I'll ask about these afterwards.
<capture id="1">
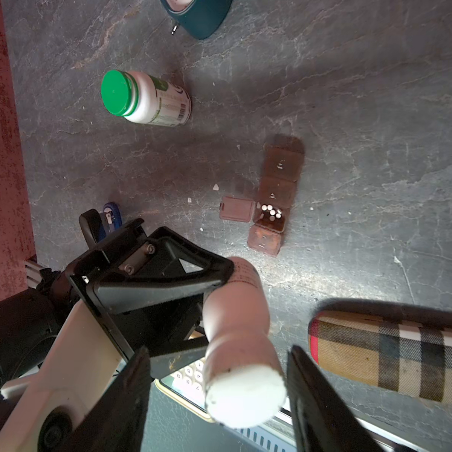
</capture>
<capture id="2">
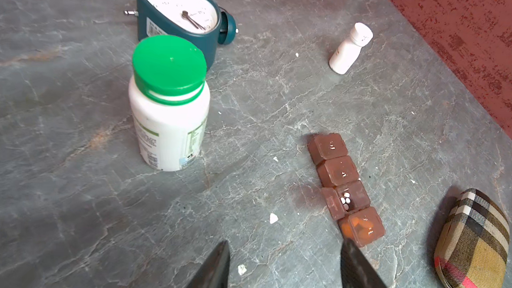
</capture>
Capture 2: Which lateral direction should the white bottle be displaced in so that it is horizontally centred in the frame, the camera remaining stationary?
left
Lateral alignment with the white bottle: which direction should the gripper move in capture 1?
left
